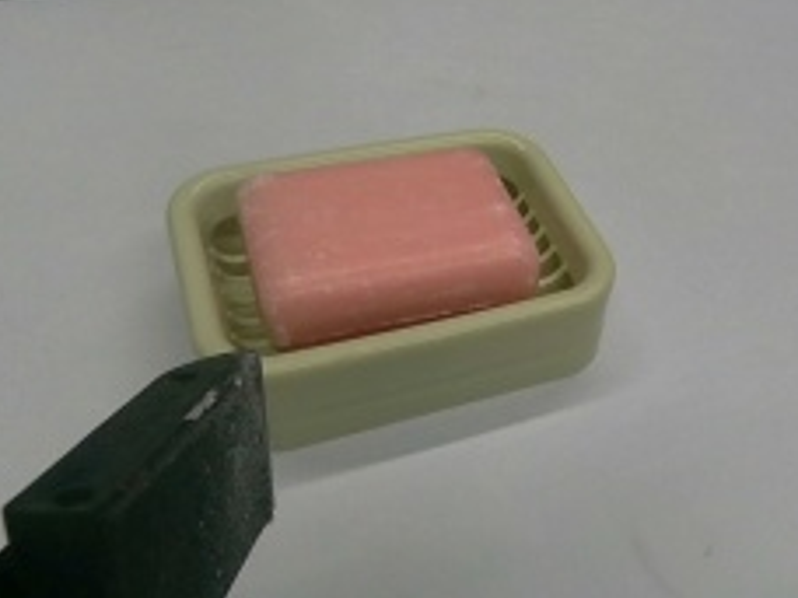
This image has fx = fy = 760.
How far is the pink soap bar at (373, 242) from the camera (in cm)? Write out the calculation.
Physical size ~ 7.5 cm
Opposite edges: (253, 266), (521, 213)
Size in pixels = sqrt((521 - 253)**2 + (266 - 213)**2) = 273 px
Distance = focal length * physical size / size in pixels = 760 * 7.5 / 273 = 20.9 cm
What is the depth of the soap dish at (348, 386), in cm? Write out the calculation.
Physical size ~ 12.0 cm
Opposite edges: (190, 324), (590, 224)
Size in pixels = sqrt((590 - 190)**2 + (324 - 224)**2) = 412 px
Distance = focal length * physical size / size in pixels = 760 * 12.0 / 412 = 22.1 cm
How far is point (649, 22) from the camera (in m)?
0.386
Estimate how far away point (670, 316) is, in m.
0.261
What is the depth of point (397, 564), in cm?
19.6
